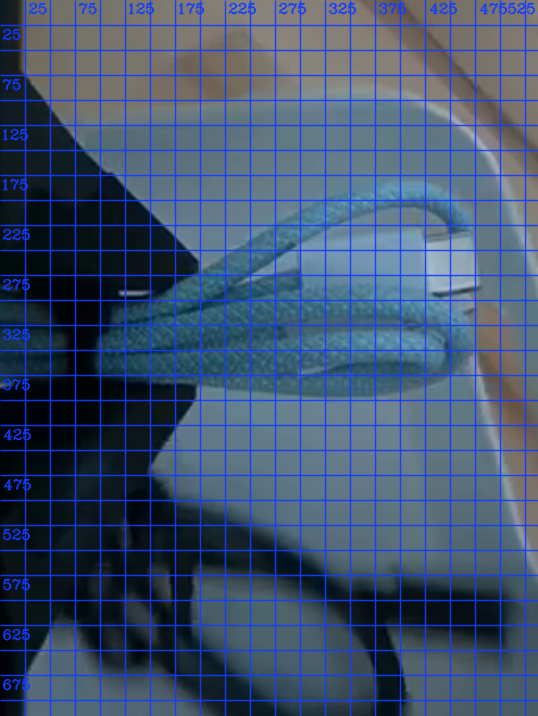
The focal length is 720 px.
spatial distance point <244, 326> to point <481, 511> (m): 0.126
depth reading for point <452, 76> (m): 0.233
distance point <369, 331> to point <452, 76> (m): 0.176
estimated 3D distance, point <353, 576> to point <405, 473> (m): 0.029
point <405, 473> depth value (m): 0.195
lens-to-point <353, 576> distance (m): 0.187
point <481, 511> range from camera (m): 0.194
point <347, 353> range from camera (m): 0.091
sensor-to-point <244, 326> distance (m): 0.091
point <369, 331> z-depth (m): 0.091
